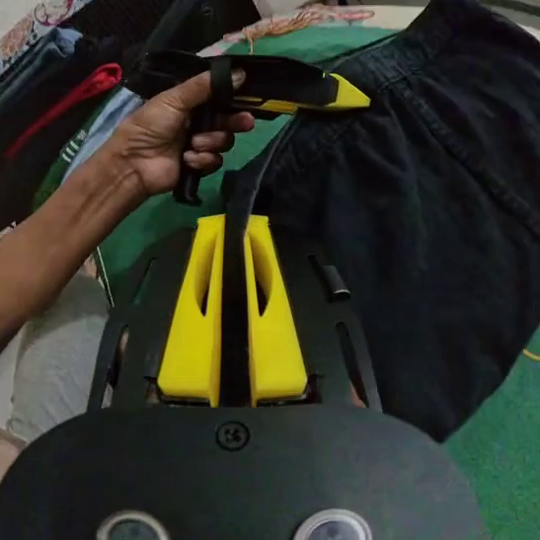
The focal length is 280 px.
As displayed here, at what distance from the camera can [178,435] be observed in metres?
0.05

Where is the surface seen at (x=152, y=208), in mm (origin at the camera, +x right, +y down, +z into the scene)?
(-217, -109, 469)

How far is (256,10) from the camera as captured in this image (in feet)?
3.35

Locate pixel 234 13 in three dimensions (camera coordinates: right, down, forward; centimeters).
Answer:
(-14.7, -127.1, 98.3)

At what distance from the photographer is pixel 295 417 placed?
0.178ft

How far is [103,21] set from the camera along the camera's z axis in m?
0.72

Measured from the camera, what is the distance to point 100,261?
1.473ft

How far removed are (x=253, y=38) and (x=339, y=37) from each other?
1.319 ft

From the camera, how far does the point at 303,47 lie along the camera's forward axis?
59.6 cm

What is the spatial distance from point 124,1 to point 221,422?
4.851 ft

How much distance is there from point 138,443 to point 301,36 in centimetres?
95.4

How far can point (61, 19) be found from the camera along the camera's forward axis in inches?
24.29

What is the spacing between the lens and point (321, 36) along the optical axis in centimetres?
59.4

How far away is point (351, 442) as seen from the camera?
50mm

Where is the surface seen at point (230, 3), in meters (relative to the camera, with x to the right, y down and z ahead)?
(-0.162, -1.303, 0.939)
